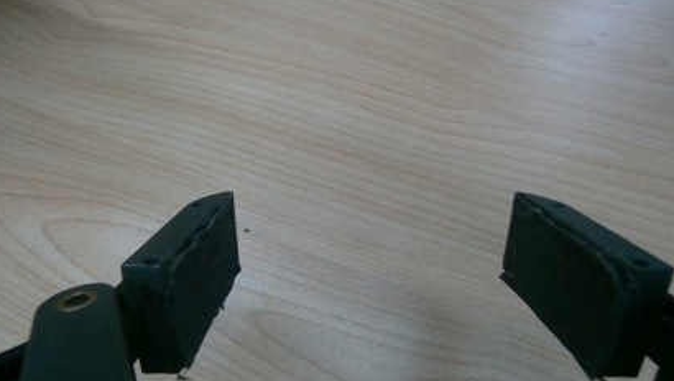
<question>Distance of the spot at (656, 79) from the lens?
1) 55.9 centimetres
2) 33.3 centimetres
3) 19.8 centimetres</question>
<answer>3</answer>
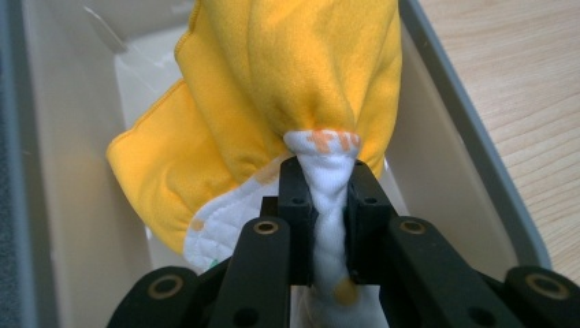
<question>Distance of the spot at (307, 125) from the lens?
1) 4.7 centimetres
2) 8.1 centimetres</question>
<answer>2</answer>
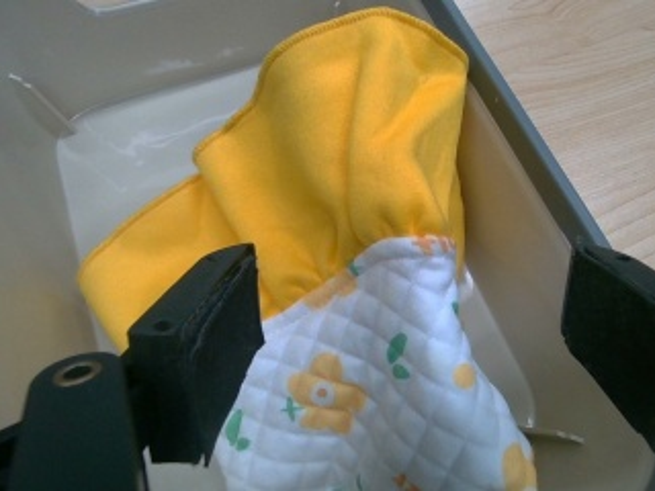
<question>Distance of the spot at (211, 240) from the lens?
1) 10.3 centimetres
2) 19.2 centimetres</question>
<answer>2</answer>
